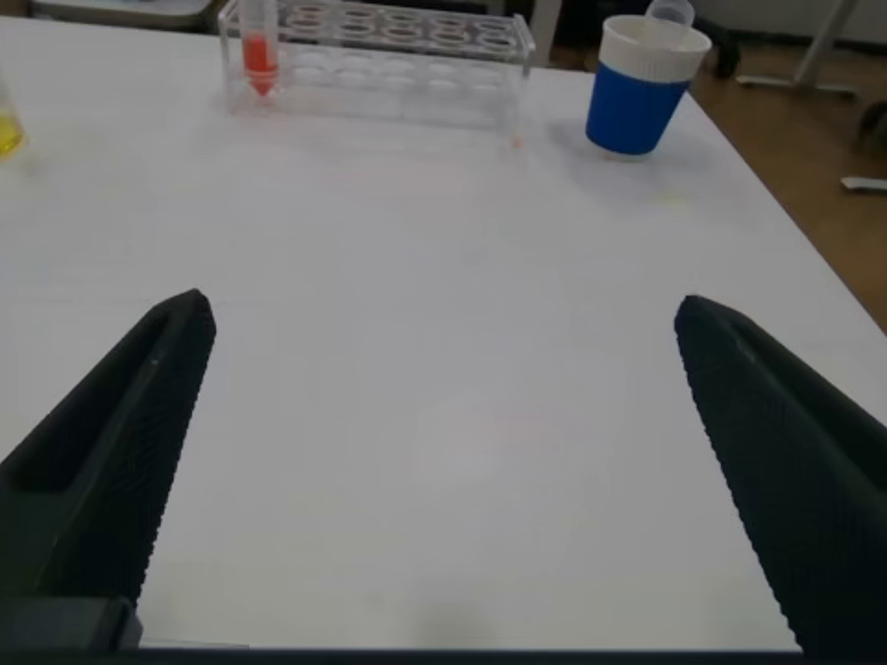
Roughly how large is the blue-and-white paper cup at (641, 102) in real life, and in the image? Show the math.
Real size ~ 8.7 cm
Endpoints: (628, 157), (655, 46)
Size in pixels = sqrt((655 - 628)**2 + (157 - 46)**2) = 114 px
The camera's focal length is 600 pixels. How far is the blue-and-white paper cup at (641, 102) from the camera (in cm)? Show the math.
Depth = focal length * real size / size in pixels = 600 * 8.7 / 114 = 45.8 cm
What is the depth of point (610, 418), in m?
0.30
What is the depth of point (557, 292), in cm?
36.3
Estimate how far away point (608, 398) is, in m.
0.31
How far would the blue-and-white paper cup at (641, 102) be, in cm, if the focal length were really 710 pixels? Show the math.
Depth = focal length * real size / size in pixels = 710 * 8.7 / 114 = 54.2 cm
